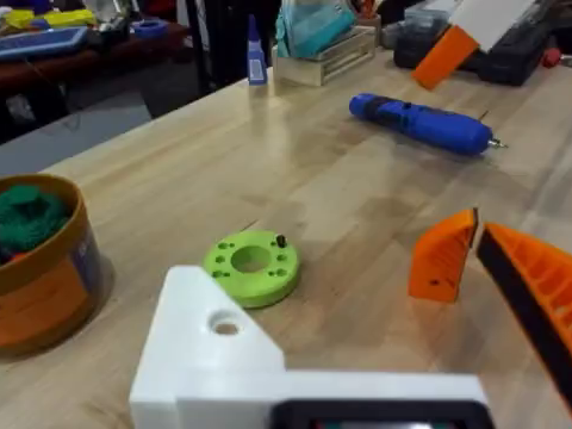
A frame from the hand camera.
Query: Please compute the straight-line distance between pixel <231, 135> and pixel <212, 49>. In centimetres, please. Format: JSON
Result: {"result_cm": 213.7}
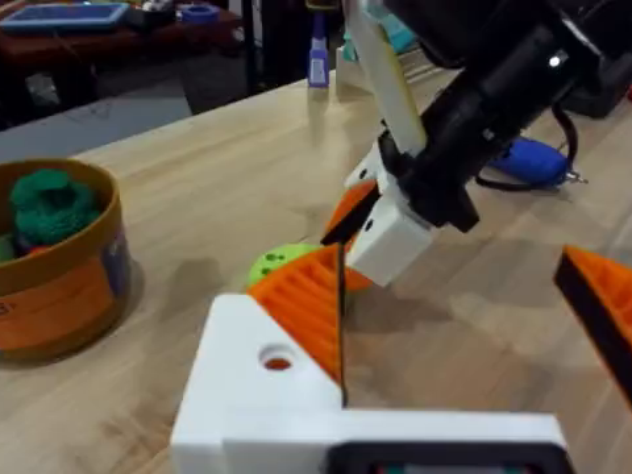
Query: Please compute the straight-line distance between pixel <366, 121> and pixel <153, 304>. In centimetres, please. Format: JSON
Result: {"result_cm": 42.7}
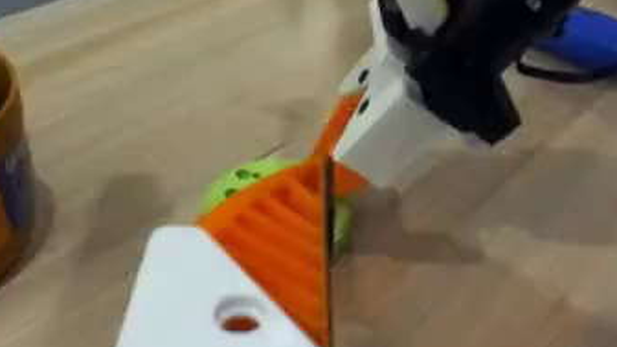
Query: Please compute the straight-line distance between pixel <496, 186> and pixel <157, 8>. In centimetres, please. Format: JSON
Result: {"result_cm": 37.4}
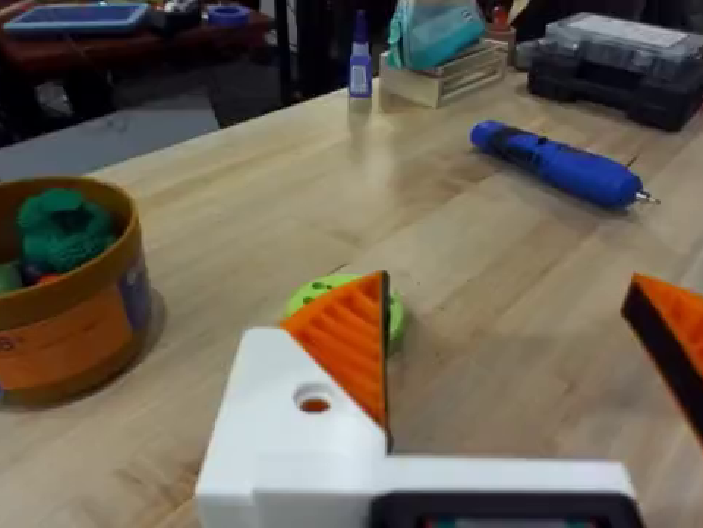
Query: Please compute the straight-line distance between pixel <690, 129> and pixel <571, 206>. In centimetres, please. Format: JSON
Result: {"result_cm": 31.8}
